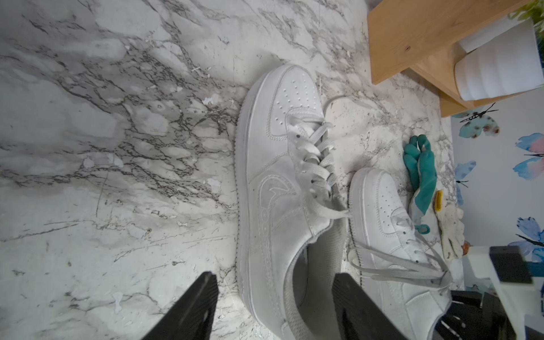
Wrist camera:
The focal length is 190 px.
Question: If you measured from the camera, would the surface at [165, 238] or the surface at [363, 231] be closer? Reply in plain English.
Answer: That's the surface at [165, 238].

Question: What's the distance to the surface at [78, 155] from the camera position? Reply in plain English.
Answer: Looks like 159 mm.

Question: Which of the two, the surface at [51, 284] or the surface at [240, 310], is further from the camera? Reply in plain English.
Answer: The surface at [240, 310], I'd say.

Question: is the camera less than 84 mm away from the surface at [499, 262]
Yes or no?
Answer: No

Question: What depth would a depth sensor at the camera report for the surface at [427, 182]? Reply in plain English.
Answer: Roughly 416 mm.

